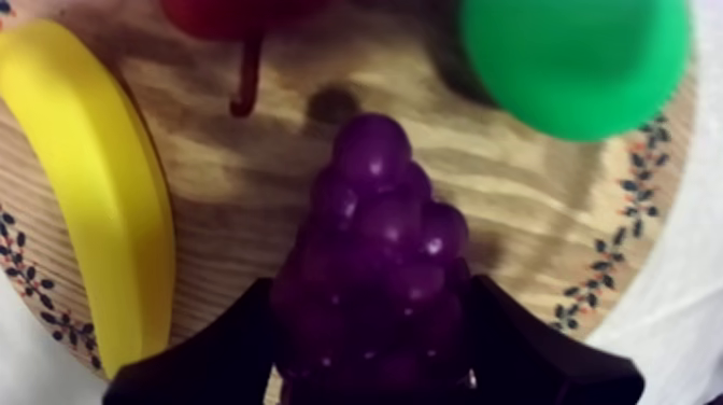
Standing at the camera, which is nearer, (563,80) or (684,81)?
(563,80)

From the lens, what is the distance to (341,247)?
0.105 meters

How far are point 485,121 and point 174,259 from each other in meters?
0.131

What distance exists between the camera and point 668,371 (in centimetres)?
22.1

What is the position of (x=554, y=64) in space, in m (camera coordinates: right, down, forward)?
(0.045, -0.033, 0.086)

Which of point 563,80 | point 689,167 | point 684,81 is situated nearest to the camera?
point 563,80

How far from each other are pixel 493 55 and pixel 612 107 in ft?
0.110

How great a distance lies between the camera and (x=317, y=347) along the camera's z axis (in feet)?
0.351

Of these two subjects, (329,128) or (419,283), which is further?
(329,128)

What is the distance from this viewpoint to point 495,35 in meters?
0.093

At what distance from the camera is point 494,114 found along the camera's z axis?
143 mm

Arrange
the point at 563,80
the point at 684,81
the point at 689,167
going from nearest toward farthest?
the point at 563,80 < the point at 684,81 < the point at 689,167

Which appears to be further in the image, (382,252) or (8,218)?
(8,218)

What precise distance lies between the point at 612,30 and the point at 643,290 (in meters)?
0.169

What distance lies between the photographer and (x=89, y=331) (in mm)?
158

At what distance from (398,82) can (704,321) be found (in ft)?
0.872

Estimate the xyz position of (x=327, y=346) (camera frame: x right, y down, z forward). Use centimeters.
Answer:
(-0.9, 3.7, 10.6)

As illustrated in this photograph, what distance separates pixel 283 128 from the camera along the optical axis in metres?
0.140

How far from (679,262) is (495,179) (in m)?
0.138

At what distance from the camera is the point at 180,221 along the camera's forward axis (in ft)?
0.489

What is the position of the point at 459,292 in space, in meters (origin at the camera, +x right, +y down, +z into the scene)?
(0.029, 0.025, 0.117)

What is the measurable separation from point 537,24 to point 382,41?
60 mm

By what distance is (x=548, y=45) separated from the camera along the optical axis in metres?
0.084
